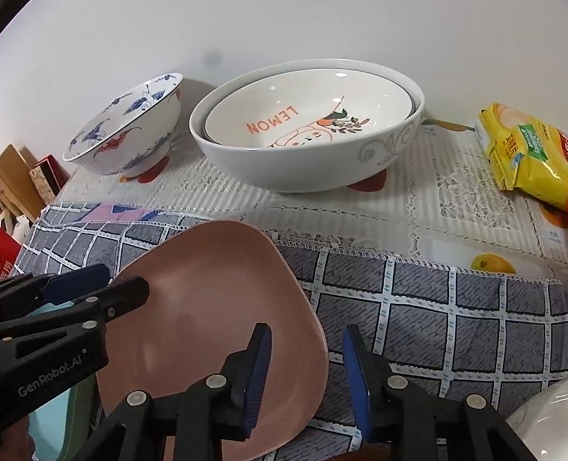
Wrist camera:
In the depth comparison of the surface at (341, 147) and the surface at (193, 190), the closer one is the surface at (341, 147).
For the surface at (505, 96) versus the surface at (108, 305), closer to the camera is the surface at (108, 305).
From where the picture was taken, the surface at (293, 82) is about 268 millimeters away.
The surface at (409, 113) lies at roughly 174 millimeters from the camera.
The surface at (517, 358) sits 102 millimeters from the camera.
